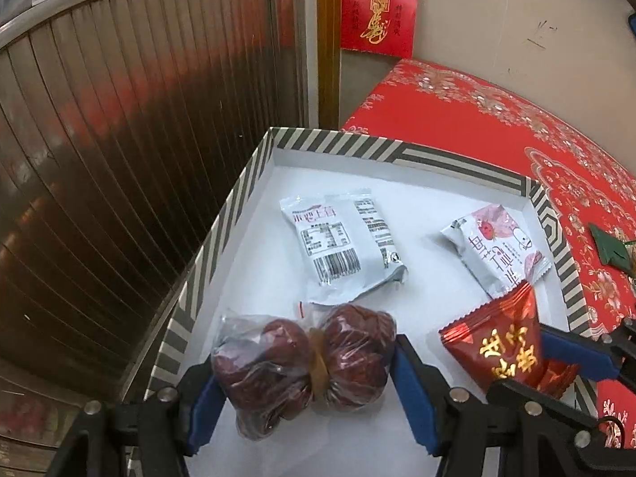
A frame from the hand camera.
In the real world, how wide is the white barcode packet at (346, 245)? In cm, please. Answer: ~5.2 cm.
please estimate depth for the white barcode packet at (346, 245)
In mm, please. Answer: ~144 mm.
